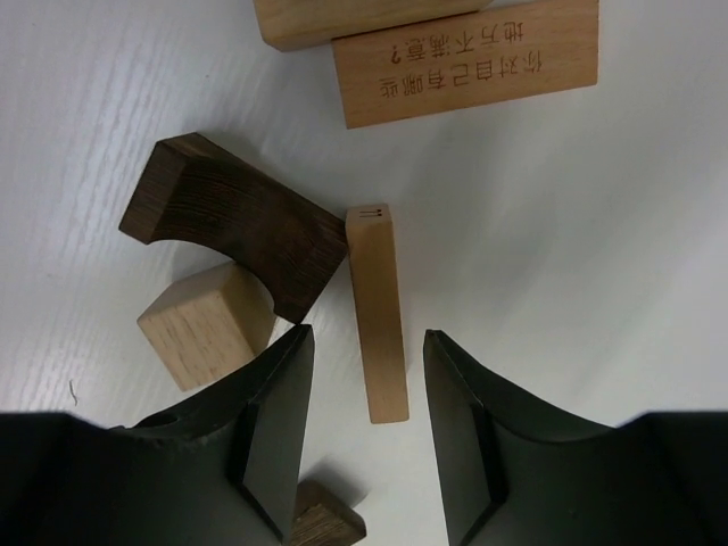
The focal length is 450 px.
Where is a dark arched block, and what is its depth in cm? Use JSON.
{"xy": [198, 193], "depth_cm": 13.0}
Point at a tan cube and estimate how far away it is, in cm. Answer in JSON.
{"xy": [211, 321], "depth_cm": 13.6}
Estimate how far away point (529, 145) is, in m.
0.15
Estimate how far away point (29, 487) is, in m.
0.03
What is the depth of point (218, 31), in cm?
13.2
